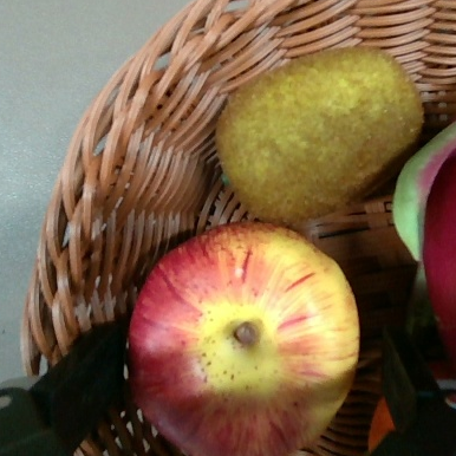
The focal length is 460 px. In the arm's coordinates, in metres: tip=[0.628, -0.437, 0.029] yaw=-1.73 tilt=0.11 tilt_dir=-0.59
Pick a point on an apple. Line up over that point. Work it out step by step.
Apple: at (245, 331)
Spot straight below the gripper: (252, 353)
Offset right in the image ≈ -0.001 m
Offset up in the image ≈ 0.019 m
Image right, in the arm's axes = (cos(yaw), sin(yaw)) = (cos(-1.73), sin(-1.73)) = (-0.159, -0.987)
Image up, in the arm's axes = (-sin(yaw), cos(yaw)) = (0.987, -0.159)
Move = offset right × image right + offset up × image up = -0.001 × (-0.159, -0.987) + 0.019 × (0.987, -0.159) = (0.019, -0.002) m
Goal = tip + move = (0.628, -0.437) + (0.019, -0.002) = (0.647, -0.439) m
Distance to move = √(0.019² + (-0.002)²) = 0.019 m
Lined up before the move (within 0.02 m)? 0.019 < 0.02, so yes
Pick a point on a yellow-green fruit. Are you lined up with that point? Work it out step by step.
Yellow-green fruit: at (326, 126)
Spot straight below the gripper: (252, 353)
Offset right in the image ≈ 0.023 m
Offset up in the image ≈ 0.077 m
Image right, in the arm's axes = (cos(yaw), sin(yaw)) = (cos(-1.73), sin(-1.73)) = (-0.159, -0.987)
Image up, in the arm's axes = (-sin(yaw), cos(yaw)) = (0.987, -0.159)
Move = offset right × image right + offset up × image up = 0.023 × (-0.159, -0.987) + 0.077 × (0.987, -0.159) = (0.072, -0.035) m
Goal = tip + move = (0.628, -0.437) + (0.072, -0.035) = (0.700, -0.472) m
Distance to move = √(0.072² + (-0.035)²) = 0.080 m
Lined up (within 0.02 m)? 0.080 ≥ 0.02, so no
